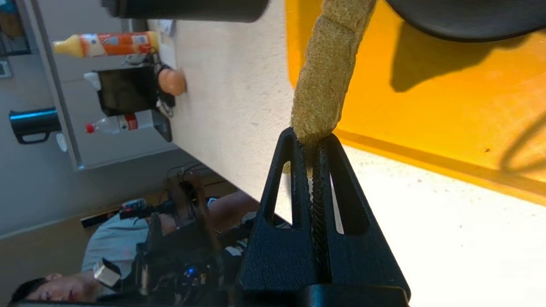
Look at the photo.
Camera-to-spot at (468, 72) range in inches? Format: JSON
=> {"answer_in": 8.9}
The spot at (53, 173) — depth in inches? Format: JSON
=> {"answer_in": 66.1}
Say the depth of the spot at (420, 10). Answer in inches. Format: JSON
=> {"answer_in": 9.1}
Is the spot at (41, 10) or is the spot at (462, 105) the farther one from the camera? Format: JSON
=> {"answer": "spot at (41, 10)"}
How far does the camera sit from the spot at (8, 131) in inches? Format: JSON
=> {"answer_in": 61.3}
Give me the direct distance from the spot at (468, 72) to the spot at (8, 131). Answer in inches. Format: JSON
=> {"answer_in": 78.0}
